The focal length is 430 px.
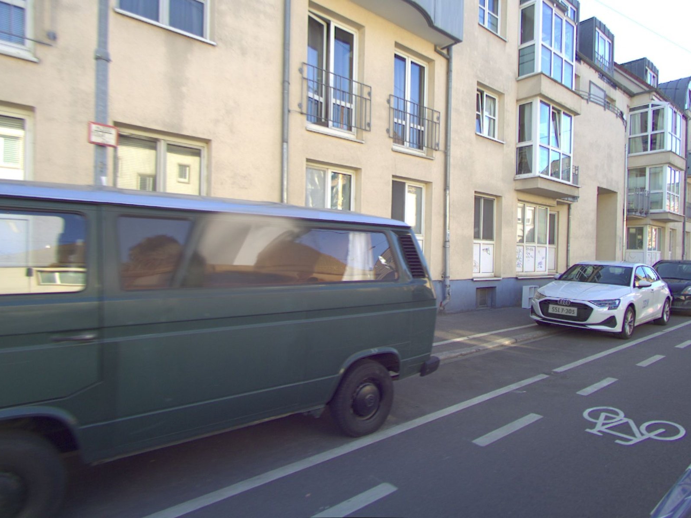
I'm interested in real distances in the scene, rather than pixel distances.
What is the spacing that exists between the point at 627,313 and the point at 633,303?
0.44 meters

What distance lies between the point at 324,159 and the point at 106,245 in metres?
5.77

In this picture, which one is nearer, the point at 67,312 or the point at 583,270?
the point at 67,312

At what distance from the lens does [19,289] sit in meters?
2.20

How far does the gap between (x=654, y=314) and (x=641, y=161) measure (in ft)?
48.0

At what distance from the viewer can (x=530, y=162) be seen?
12005 mm

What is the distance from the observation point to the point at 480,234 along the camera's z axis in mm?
11263

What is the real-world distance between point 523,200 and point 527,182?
100cm

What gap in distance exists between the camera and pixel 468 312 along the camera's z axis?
10.3 metres

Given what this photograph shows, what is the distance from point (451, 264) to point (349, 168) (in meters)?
3.59

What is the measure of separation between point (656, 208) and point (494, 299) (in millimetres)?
13461

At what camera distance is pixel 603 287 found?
26.5 ft

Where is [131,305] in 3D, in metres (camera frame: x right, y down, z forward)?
(-1.20, 0.25, 2.45)

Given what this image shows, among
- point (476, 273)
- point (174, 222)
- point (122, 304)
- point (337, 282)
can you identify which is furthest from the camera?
point (476, 273)

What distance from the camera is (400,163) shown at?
29.6 feet

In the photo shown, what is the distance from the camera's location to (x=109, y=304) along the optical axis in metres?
2.40

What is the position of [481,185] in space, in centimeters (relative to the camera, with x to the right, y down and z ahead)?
(350, -181, 1092)

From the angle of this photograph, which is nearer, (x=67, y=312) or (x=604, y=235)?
(x=67, y=312)

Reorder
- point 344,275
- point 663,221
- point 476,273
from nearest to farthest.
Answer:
1. point 344,275
2. point 476,273
3. point 663,221

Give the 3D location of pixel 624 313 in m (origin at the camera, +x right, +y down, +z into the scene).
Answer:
(5.13, 0.97, 7.73)

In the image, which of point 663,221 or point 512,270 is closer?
point 512,270

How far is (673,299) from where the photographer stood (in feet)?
32.3

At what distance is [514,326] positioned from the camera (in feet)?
28.0
